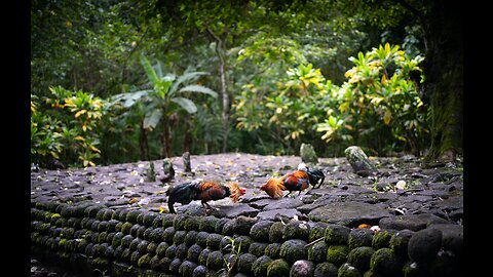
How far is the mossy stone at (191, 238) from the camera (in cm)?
283.0
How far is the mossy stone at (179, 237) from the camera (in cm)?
289.3
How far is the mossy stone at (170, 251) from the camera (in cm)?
289.3
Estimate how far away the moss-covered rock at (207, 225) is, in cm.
279.5
